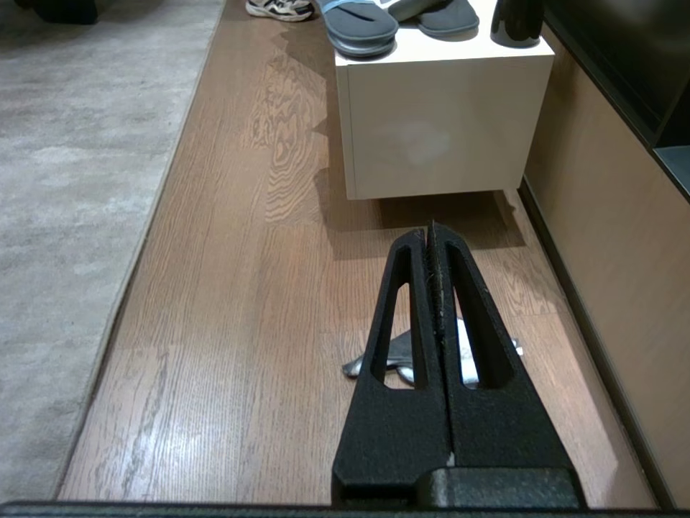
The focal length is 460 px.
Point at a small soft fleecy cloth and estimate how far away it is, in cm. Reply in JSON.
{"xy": [361, 26], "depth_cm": 79.5}
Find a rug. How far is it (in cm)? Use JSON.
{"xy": [60, 98], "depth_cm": 143.4}
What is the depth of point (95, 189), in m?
1.151
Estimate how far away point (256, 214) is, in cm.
110.3
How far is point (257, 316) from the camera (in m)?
0.909
